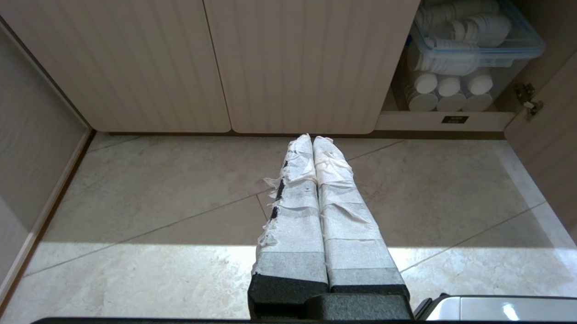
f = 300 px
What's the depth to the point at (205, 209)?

812 mm.

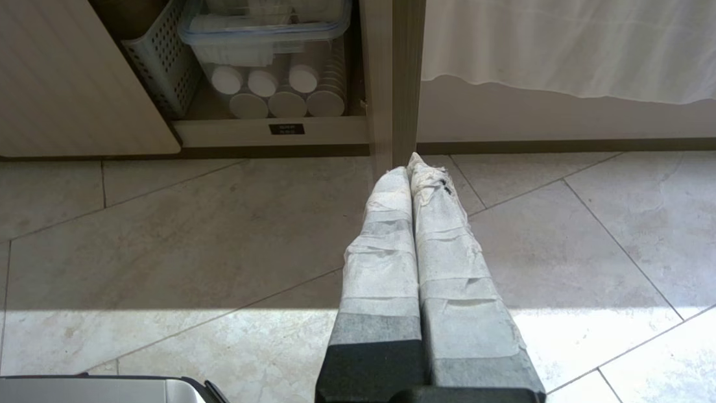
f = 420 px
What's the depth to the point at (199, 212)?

890 mm.

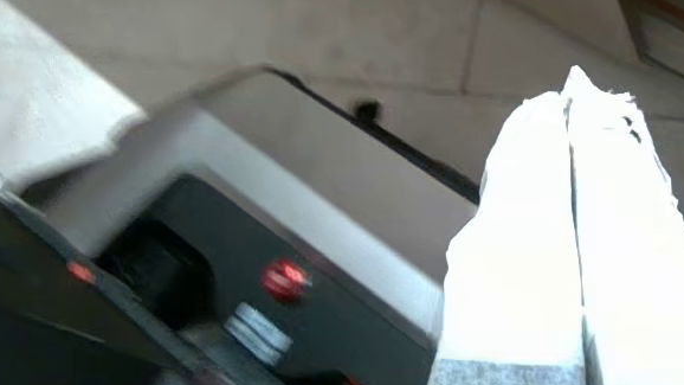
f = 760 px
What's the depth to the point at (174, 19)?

1011 mm.

